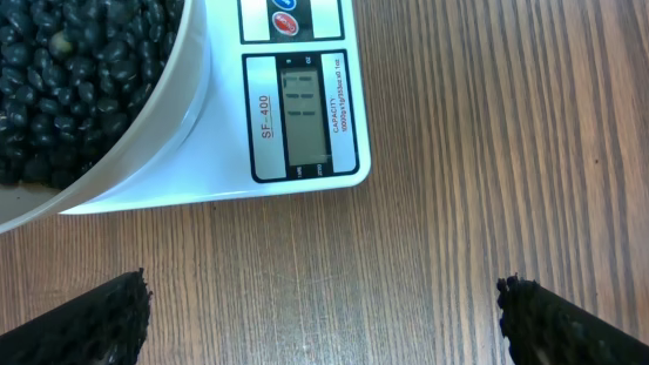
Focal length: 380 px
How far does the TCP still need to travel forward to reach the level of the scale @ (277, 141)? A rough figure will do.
The scale @ (277, 141): 4 inches.
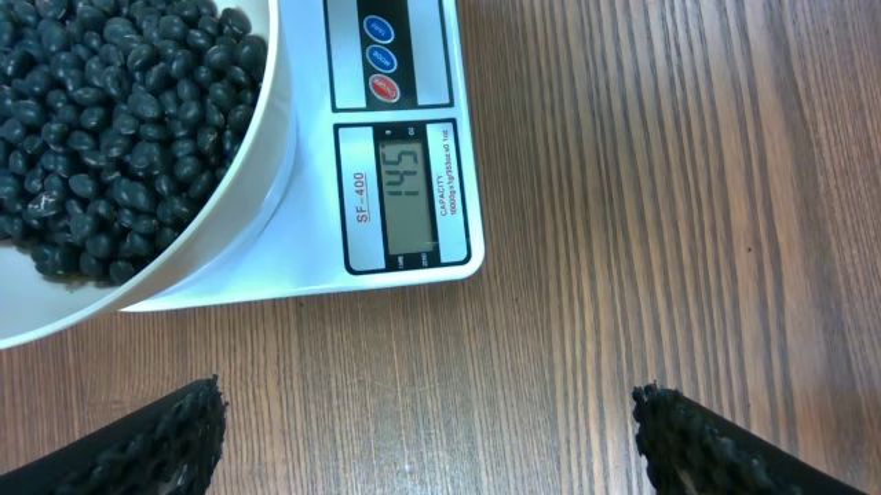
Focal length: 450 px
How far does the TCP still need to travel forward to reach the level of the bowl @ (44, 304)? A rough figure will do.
The bowl @ (44, 304): 2 inches.
